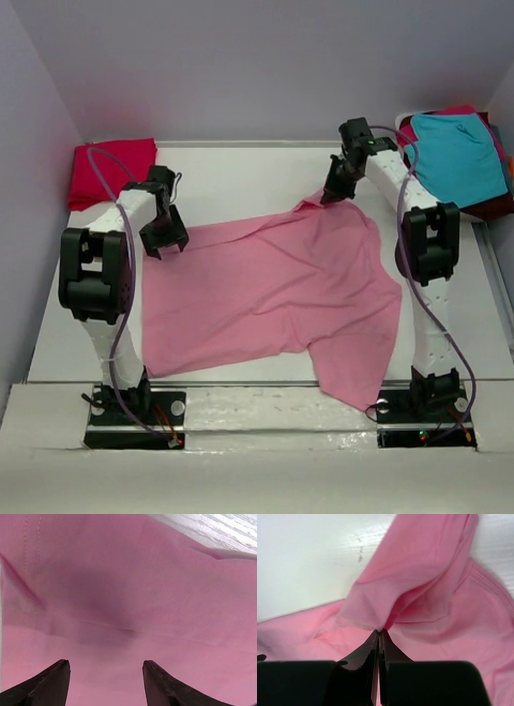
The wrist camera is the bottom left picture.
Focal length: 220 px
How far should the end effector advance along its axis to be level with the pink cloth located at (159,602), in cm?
About 3.2 centimetres.

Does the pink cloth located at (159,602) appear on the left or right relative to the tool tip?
Right.

